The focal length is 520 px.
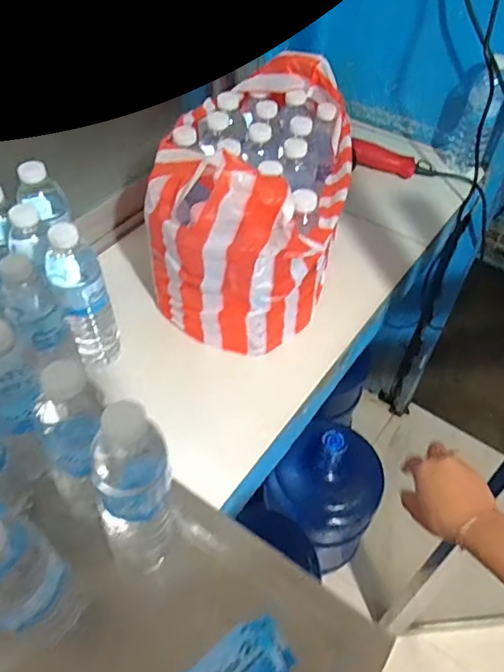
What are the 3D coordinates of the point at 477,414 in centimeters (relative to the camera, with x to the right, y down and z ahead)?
(75.6, 26.3, 175.0)

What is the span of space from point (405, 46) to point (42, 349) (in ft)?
2.965

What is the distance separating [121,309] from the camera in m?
0.760

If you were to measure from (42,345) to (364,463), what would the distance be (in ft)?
2.545

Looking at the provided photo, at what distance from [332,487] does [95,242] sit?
2.186ft

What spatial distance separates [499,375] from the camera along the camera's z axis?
178.0 centimetres

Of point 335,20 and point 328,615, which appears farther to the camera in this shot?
point 335,20

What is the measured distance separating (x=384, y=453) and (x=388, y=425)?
9.2cm

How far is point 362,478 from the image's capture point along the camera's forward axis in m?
1.101

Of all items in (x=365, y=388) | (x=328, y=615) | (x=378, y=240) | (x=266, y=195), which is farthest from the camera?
(x=365, y=388)

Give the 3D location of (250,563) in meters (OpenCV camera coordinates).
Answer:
(-0.002, 0.222, 0.507)

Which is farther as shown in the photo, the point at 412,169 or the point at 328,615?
the point at 412,169

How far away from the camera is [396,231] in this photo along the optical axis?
2.907ft

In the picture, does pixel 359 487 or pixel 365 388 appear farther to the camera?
pixel 365 388

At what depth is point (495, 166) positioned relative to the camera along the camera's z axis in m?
1.005

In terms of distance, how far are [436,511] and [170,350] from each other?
395 millimetres

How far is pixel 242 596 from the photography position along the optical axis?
0.496m

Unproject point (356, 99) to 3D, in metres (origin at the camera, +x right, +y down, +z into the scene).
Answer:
(0.228, -0.518, 1.139)

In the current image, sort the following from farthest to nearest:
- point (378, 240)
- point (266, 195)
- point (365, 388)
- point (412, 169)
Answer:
1. point (365, 388)
2. point (412, 169)
3. point (378, 240)
4. point (266, 195)

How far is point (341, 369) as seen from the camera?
76.1 centimetres

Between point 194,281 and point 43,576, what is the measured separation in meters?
0.370

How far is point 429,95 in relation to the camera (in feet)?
3.412

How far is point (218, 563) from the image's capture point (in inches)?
20.03
